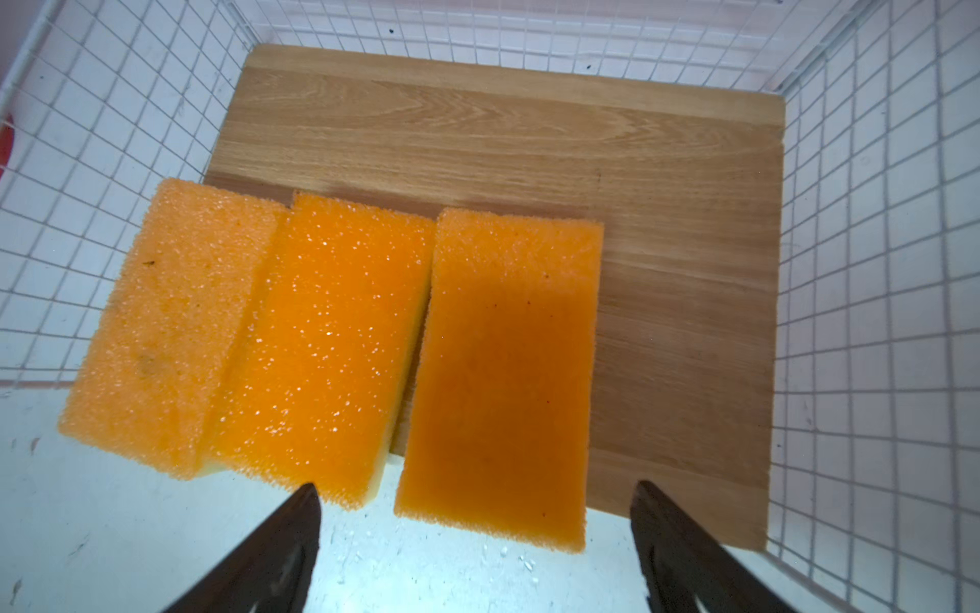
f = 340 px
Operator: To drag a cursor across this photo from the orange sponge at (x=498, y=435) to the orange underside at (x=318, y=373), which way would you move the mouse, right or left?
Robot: left
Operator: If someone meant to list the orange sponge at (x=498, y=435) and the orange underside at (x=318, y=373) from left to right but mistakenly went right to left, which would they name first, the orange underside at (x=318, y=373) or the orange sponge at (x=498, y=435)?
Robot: the orange sponge
